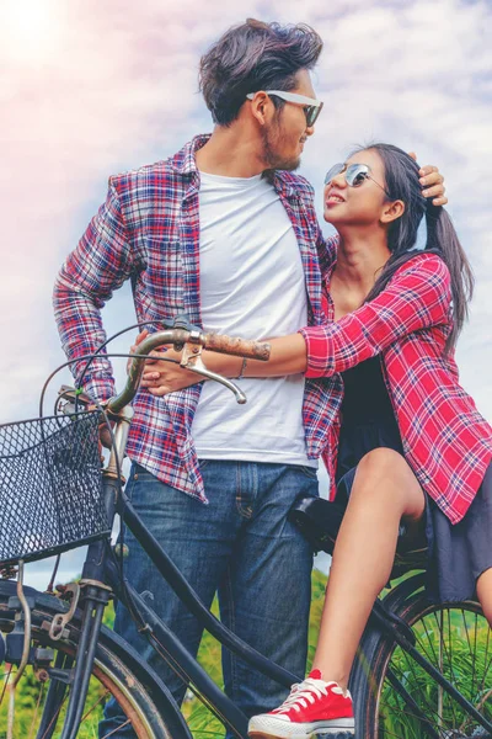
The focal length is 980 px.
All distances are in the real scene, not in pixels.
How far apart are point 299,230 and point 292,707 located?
5.08 ft

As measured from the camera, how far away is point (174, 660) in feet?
8.76

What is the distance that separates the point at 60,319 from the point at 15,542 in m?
1.10

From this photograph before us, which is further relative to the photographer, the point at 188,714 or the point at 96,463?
the point at 188,714

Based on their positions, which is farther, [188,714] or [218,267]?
[188,714]

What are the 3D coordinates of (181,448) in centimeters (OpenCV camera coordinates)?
(-20, 24, 300)

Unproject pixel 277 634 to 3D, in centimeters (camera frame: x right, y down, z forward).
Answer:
(10, 84, 313)

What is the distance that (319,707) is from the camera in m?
2.66

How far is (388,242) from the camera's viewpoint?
11.7 feet

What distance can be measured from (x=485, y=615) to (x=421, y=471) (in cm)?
49

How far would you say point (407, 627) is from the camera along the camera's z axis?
3213mm

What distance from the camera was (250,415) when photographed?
3064mm

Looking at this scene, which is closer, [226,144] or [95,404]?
[95,404]

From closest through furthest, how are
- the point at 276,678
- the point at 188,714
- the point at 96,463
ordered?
the point at 96,463, the point at 276,678, the point at 188,714

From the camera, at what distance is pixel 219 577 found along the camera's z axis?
314 cm

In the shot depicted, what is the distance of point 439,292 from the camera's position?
326 cm

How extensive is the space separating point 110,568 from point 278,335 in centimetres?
101

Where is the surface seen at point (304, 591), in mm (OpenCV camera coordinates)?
(188, 716, 3168)

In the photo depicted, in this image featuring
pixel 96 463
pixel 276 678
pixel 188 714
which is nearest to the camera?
pixel 96 463

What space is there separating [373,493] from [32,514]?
110cm

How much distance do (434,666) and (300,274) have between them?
139 cm

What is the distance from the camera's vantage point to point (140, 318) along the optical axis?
3.28 metres

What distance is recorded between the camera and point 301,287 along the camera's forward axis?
3.28 meters
